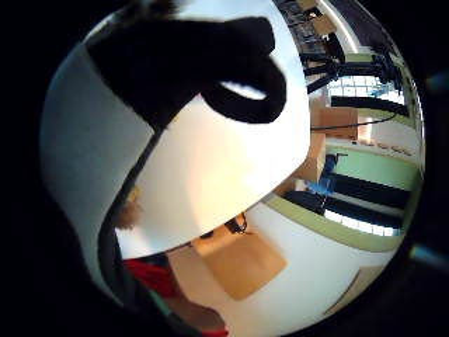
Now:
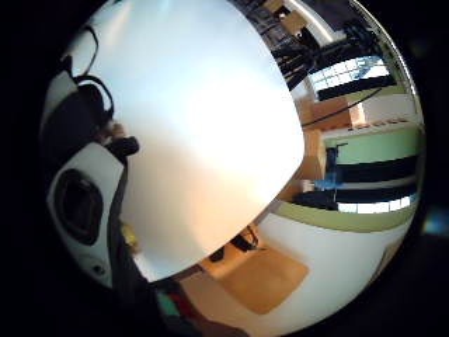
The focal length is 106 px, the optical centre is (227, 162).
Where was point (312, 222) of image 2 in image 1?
[298, 220]
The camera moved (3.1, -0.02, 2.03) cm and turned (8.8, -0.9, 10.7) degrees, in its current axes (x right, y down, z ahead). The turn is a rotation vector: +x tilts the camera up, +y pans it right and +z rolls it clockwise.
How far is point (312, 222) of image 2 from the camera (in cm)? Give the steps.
Same point in image 1: (298, 220)
Lens distortion: too large to triangulate
Depth by eye ≈ 57.8 cm
